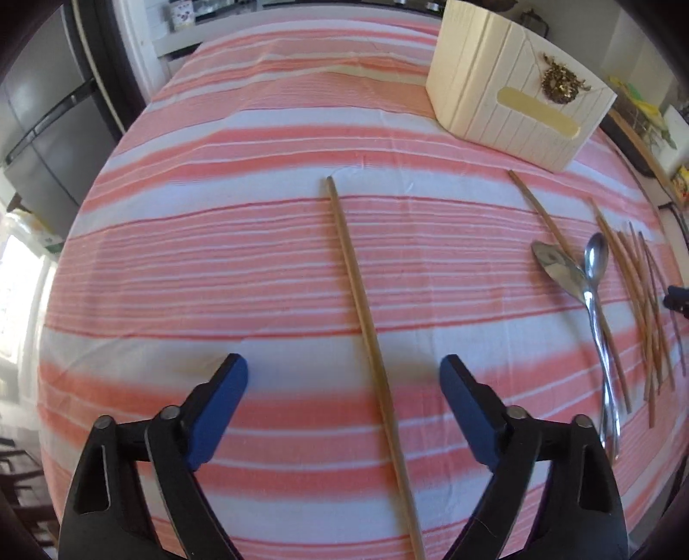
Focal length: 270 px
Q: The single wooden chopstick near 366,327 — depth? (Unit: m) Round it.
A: approximately 0.12 m
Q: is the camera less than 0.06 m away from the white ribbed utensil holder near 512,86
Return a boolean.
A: false
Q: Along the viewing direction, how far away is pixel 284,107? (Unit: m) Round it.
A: approximately 0.19 m
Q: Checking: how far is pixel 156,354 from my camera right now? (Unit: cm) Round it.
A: approximately 11 cm
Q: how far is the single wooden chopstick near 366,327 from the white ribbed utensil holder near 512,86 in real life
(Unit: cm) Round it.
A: approximately 21 cm
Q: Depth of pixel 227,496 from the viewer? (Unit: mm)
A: approximately 87 mm
